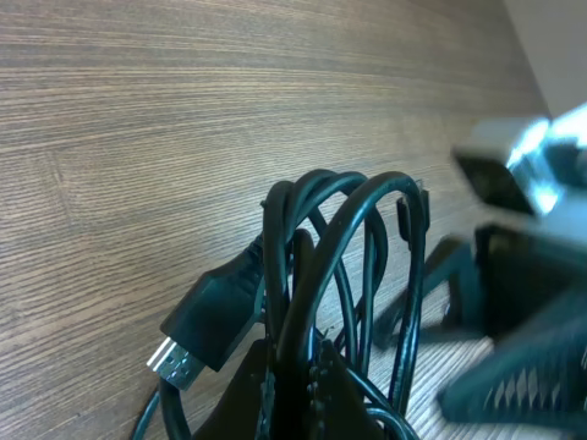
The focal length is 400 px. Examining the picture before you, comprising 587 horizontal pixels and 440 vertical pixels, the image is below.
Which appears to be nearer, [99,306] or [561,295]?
[561,295]

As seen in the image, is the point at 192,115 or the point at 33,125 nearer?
the point at 33,125

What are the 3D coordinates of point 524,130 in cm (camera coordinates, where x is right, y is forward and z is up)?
(9.7, 16.6, 3.8)

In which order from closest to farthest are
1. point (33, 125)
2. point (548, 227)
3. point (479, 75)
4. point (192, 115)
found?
point (548, 227) < point (33, 125) < point (192, 115) < point (479, 75)

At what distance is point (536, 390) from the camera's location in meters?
0.15

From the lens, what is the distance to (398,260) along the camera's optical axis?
0.39 metres

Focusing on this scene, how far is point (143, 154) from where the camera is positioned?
0.24 meters

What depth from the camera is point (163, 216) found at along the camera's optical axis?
24.1 cm

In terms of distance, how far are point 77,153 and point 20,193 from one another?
0.04 meters

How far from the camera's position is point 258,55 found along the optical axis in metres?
0.33

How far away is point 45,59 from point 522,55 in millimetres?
857

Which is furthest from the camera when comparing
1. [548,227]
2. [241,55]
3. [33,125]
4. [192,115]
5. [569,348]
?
[241,55]

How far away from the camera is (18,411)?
0.17 metres

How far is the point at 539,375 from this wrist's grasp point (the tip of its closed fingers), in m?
0.12

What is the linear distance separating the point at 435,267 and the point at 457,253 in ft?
0.05

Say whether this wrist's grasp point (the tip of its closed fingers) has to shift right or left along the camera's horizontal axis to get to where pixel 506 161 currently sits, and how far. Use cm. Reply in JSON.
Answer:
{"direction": "right", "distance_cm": 9.1}

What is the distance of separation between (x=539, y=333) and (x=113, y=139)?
236 mm

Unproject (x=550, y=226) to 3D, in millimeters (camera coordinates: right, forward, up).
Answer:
(122, 186, -3)

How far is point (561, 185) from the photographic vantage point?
17.1 centimetres

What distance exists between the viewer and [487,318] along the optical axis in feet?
0.75

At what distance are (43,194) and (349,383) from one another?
0.20m

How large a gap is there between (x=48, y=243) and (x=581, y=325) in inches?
9.41

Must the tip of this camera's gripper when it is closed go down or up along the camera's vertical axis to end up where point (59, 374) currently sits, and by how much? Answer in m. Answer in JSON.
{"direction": "down", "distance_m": 0.040}

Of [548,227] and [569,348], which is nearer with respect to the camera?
[569,348]

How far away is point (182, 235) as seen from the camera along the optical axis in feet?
0.81

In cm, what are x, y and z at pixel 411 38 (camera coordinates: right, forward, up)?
(15.2, 50.7, 23.3)

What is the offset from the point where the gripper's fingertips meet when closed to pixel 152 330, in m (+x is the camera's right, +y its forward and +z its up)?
(-0.077, 0.124, -0.027)
